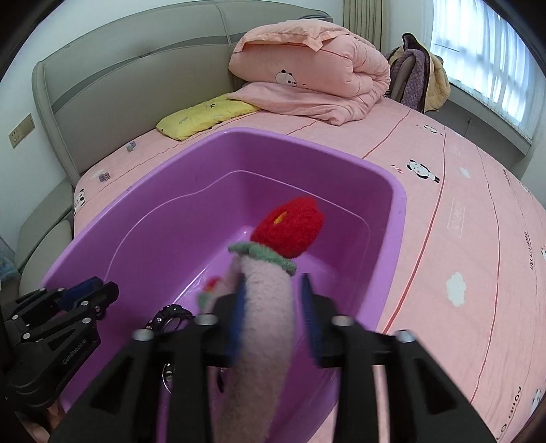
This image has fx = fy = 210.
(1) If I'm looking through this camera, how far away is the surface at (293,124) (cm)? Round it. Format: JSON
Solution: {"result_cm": 70}
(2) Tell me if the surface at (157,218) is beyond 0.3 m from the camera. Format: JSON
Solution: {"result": false}
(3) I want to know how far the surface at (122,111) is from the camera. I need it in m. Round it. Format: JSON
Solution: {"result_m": 0.59}
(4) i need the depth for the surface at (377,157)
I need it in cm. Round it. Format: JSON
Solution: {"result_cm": 56}
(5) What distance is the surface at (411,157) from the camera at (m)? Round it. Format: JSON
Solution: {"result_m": 0.57}
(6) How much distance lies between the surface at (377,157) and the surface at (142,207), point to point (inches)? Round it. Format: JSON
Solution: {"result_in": 24}
